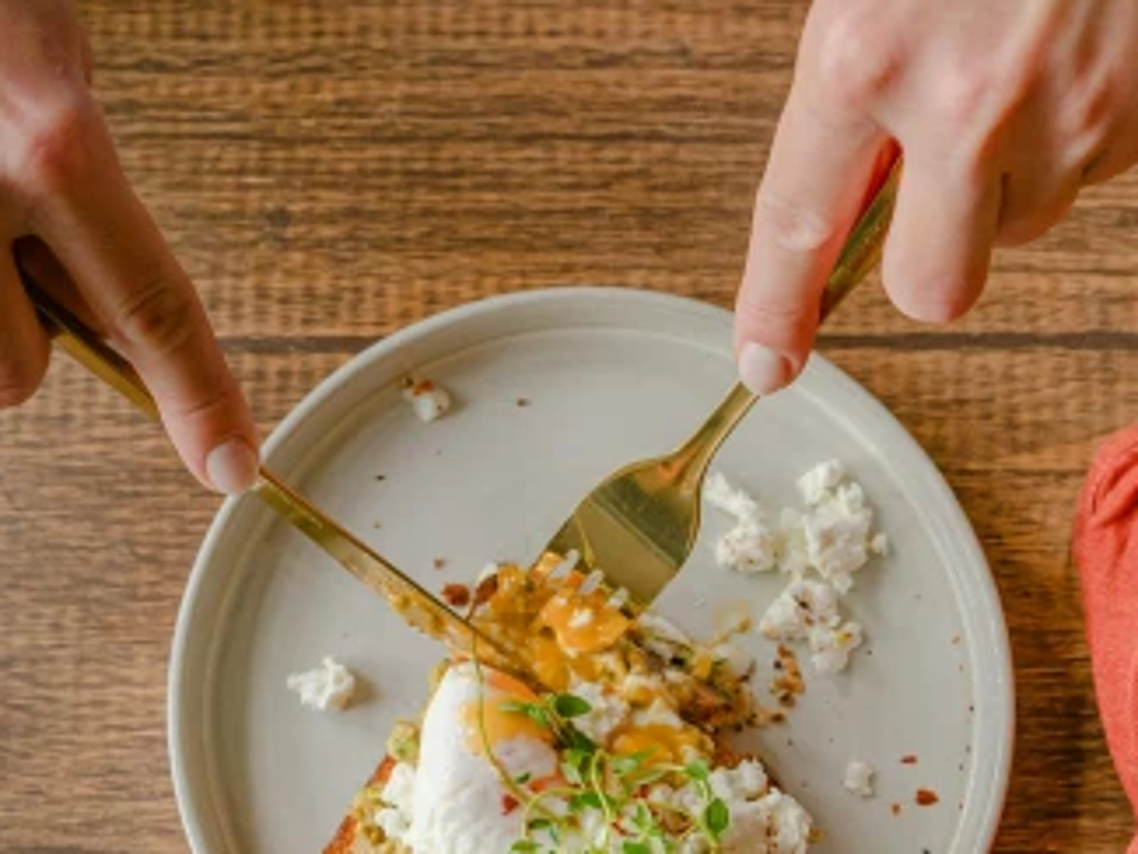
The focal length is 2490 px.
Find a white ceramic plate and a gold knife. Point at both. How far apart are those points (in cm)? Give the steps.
White ceramic plate: pixel (505, 509), depth ≈ 66.8 cm
Gold knife: pixel (299, 512), depth ≈ 62.0 cm
Difference across the image ≈ 4.8 cm
Depth difference = 66.8 - 62.0 = 4.8 cm
Total distance = √(difference across the image² + depth difference²) = √(4.8² + 4.8²) = 6.8 cm
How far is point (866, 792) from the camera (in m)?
0.645
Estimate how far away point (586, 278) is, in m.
0.672
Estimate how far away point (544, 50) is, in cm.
67.1
